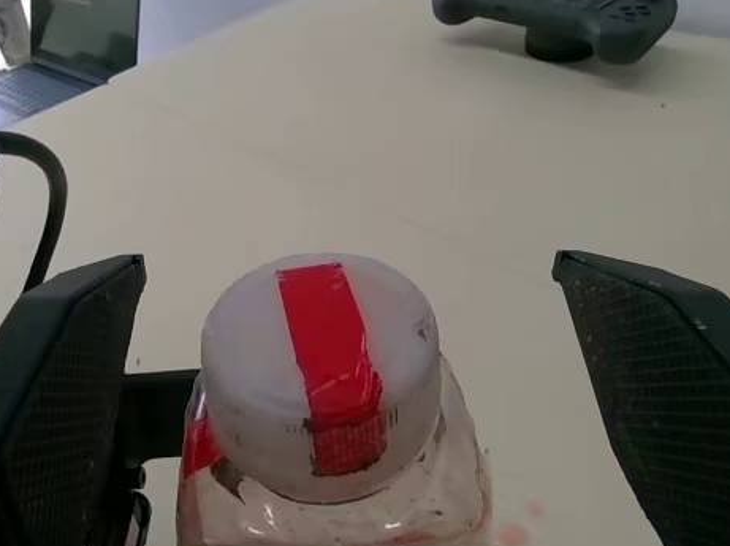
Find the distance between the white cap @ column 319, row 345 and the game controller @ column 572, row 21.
Roughly 0.534 meters.
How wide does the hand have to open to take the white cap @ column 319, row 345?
I'd say 0.034 meters.
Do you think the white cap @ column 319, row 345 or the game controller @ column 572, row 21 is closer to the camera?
That would be the white cap.
